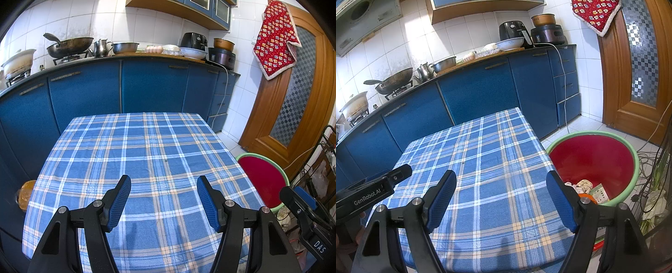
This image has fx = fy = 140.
Input: Checking: how far is the spot at (493,247) from the printed paper packet located at (600,193)? Use m. Tell me briefly.
Output: Just about 0.409 metres.
Input: Taking 2.8 metres as the threshold, is the spot at (585,115) beyond it from the camera? Yes or no?
Output: No
Input: the depth at the spot at (593,85)? Use m. Answer in a sentence.
Output: The spot at (593,85) sits about 1.112 metres away.
Input: How far off is the spot at (593,85) from the spot at (585,115)? Use m. Tell me briefly.
Output: Just about 0.365 metres.
Input: Depth estimate for the printed paper packet located at (600,193), please. Use m. Answer in a sentence.
Output: Its depth is about 0.378 metres.
Input: Estimate the camera's range to the spot at (503,206). Use m. Tell me briefly.
Output: Roughly 0.229 metres from the viewpoint.
Input: Give me the range from the camera to the spot at (565,86). Use m. Tell me briefly.
Output: 1.148 metres.
